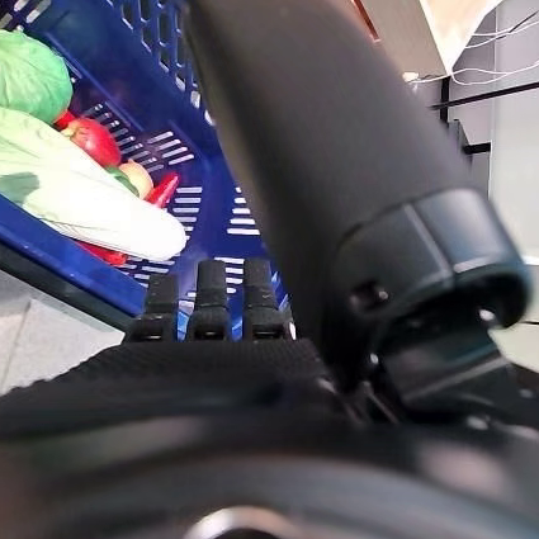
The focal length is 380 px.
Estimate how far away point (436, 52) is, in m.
0.367
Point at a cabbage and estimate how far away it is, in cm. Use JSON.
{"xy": [17, 75], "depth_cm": 38.3}
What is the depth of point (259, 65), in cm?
6.6
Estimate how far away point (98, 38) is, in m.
0.420
